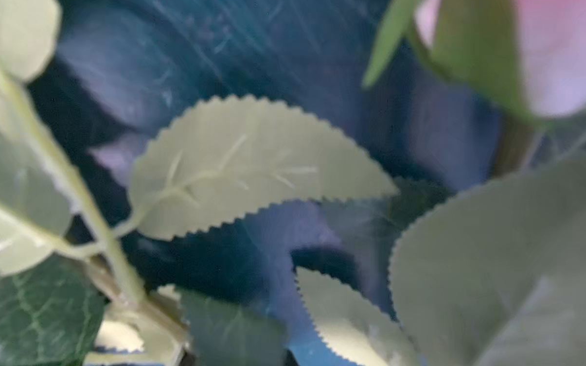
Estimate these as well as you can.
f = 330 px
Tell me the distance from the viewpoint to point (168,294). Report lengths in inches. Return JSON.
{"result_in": 3.1}
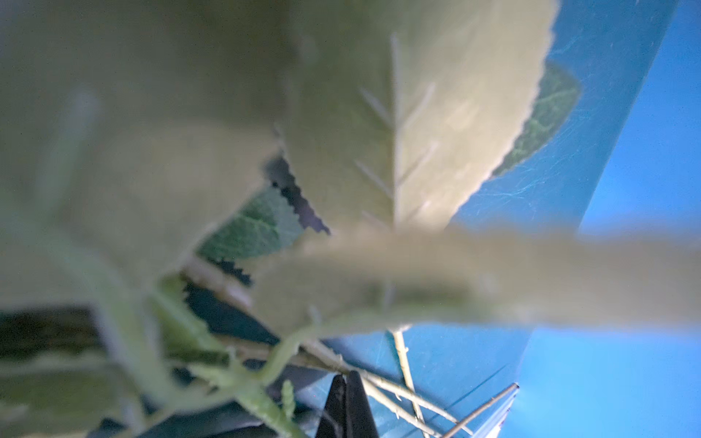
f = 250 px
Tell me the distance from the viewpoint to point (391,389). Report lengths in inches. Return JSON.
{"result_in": 5.8}
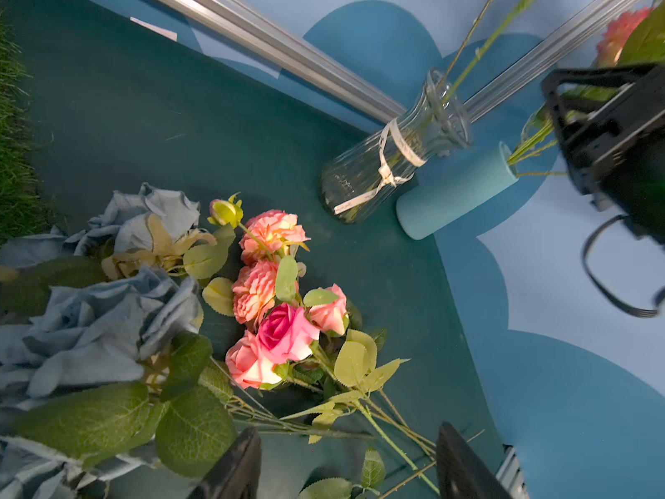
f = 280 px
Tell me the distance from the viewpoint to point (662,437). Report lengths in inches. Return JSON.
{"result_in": 16.5}
